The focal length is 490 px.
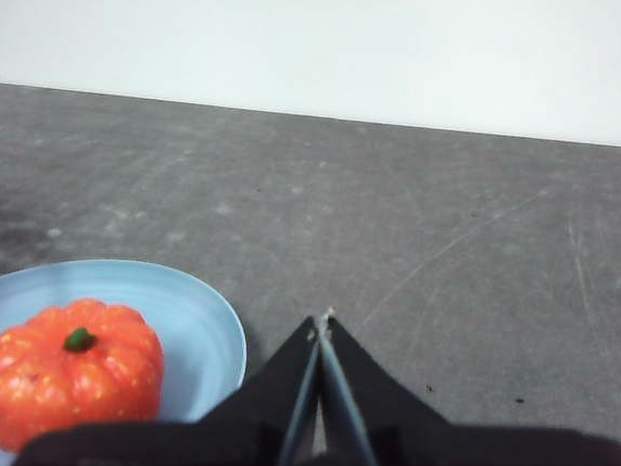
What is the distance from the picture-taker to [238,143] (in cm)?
63.5

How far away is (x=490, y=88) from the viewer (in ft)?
2.324

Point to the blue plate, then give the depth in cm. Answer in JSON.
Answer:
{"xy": [198, 317], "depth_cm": 32.4}

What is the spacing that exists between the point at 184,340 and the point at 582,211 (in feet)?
1.400

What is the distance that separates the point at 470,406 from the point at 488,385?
0.023m

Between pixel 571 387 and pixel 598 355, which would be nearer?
pixel 571 387

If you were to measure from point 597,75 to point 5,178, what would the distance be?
2.452 ft

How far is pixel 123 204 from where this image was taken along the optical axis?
47.4cm

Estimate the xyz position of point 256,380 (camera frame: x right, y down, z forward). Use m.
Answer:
(-0.010, 0.028, 0.092)

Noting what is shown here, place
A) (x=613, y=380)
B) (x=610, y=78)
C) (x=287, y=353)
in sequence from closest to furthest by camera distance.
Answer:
(x=287, y=353) → (x=613, y=380) → (x=610, y=78)

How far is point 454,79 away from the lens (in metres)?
0.711

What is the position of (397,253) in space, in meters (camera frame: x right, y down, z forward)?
(0.076, 0.018, 0.421)

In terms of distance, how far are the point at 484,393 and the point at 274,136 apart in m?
0.468

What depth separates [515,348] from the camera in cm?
32.5

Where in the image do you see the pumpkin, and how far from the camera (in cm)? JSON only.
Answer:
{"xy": [71, 372], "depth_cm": 21.7}

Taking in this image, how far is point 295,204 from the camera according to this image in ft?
1.618

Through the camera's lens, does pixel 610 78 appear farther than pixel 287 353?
Yes

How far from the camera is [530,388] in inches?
11.62

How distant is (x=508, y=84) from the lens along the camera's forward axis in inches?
27.60
